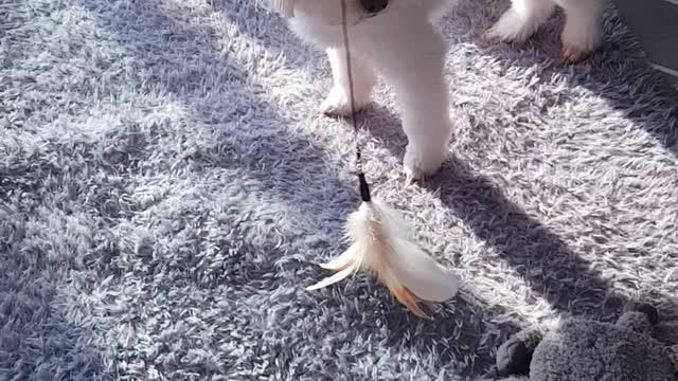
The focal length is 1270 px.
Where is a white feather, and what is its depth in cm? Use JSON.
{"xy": [391, 258], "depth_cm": 90.6}
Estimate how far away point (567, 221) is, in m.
0.99
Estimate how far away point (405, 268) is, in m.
0.91
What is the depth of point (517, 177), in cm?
103.2
